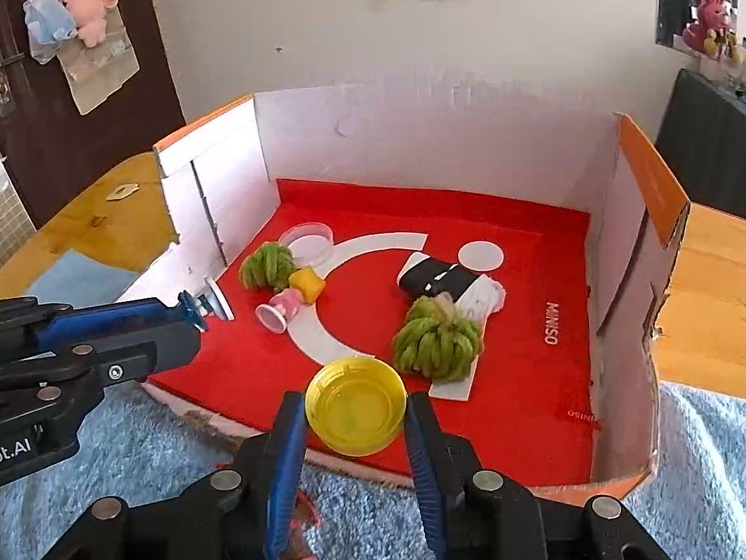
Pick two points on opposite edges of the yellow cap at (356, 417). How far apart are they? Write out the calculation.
Physical size ~ 3.1 cm
Edges: (356, 355), (356, 457)
Size in pixels = 457 - 355 = 102 px
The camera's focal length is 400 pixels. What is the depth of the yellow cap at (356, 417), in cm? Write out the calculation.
Depth = focal length * physical size / size in pixels = 400 * 3.1 / 102 = 12.2 cm
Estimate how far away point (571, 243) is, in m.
0.262
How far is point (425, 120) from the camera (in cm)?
25.8
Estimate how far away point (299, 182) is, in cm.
32.7
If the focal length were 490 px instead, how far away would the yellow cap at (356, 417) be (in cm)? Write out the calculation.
Depth = focal length * physical size / size in pixels = 490 * 3.1 / 102 = 14.9 cm
